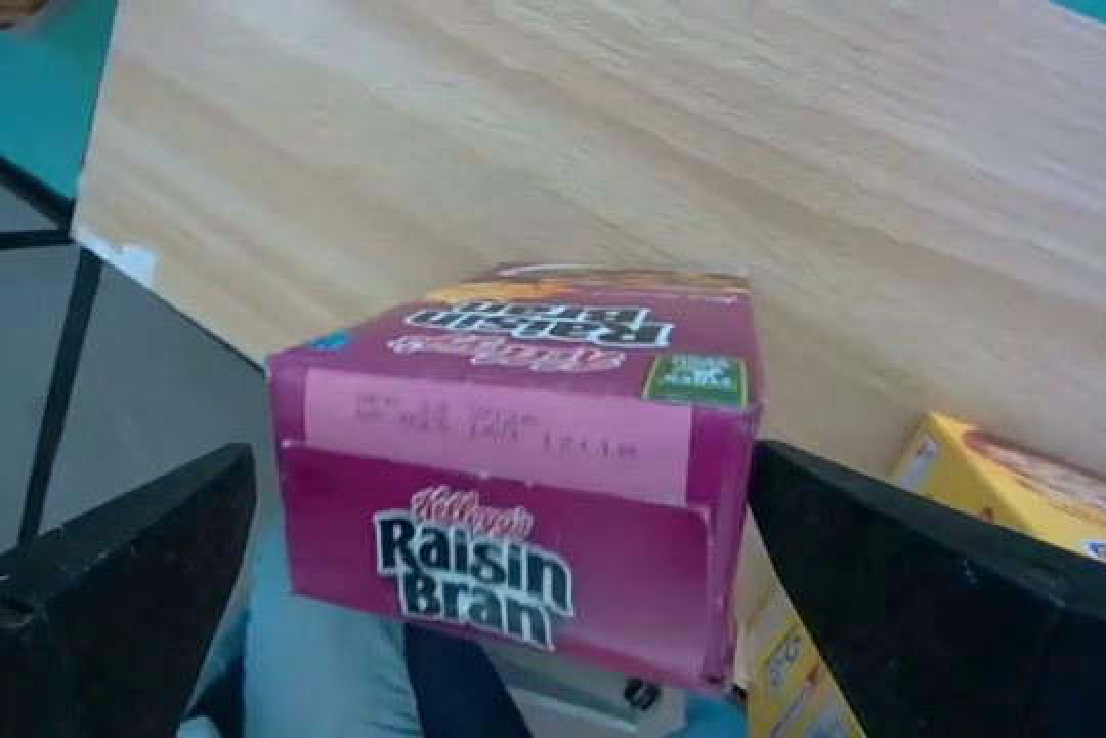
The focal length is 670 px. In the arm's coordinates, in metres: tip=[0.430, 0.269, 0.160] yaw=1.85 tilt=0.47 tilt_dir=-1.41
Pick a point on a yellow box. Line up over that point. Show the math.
Yellow box: at (1012, 493)
Where the gripper would land: (522, 484)
Error right in the picture ~ 0.081 m
Error up in the picture ~ -0.014 m
Picture right, in the arm's axes = (cos(yaw), sin(yaw)) = (cos(1.85), sin(1.85)) = (-0.276, 0.961)
Picture up, in the arm's axes = (-sin(yaw), cos(yaw)) = (-0.961, -0.276)
Move = error right * picture right + error up * picture up = 0.081 * (-0.276, 0.961) + (-0.014) * (-0.961, -0.276) = (-0.009, 0.082) m
Target = tip + move = (0.430, 0.269) + (-0.009, 0.082) = (0.421, 0.351) m
Distance to move = sqrt((-0.009)**2 + 0.082**2) = 0.082 m
Lined up already (within 0.02 m)? 0.082 >= 0.02, so no
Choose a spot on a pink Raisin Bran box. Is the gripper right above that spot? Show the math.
Pink Raisin Bran box: at (519, 472)
Where the gripper would land: (522, 484)
Error right in the picture ~ 0.004 m
Error up in the picture ~ 0.008 m
Picture right, in the arm's axes = (cos(yaw), sin(yaw)) = (cos(1.85), sin(1.85)) = (-0.276, 0.961)
Picture up, in the arm's axes = (-sin(yaw), cos(yaw)) = (-0.961, -0.276)
Move = error right * picture right + error up * picture up = 0.004 * (-0.276, 0.961) + 0.008 * (-0.961, -0.276) = (-0.009, 0.002) m
Target = tip + move = (0.430, 0.269) + (-0.009, 0.002) = (0.421, 0.271) m
Distance to move = sqrt((-0.009)**2 + 0.002**2) = 0.009 m
Lined up (within 0.02 m)? 0.009 < 0.02, so yes
